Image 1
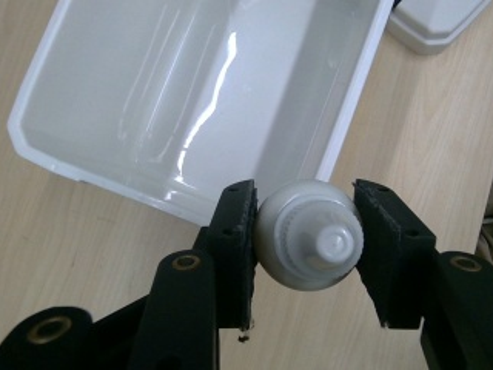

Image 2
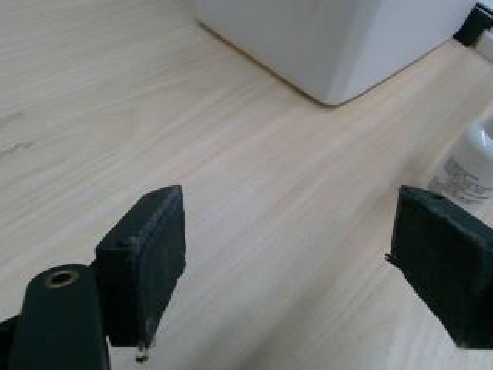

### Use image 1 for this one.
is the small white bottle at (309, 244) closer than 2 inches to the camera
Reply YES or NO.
NO

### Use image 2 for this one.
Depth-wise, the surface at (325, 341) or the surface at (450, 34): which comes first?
the surface at (325, 341)

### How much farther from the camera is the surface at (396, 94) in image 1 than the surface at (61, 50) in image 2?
2.0 inches

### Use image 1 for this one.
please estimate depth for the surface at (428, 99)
approximately 11.5 inches

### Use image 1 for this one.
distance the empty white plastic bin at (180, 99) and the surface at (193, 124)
approximately 1.1 inches

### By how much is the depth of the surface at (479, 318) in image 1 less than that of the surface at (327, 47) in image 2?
5.8 inches

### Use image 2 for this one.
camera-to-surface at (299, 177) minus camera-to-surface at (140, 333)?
approximately 4.7 inches

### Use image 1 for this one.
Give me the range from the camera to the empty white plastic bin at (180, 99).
approximately 12.7 inches

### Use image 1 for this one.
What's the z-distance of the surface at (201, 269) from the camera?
approximately 2.7 inches

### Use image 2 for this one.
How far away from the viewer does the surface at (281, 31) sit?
approximately 8.7 inches

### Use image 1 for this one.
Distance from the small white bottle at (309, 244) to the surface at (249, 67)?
approximately 10.5 inches

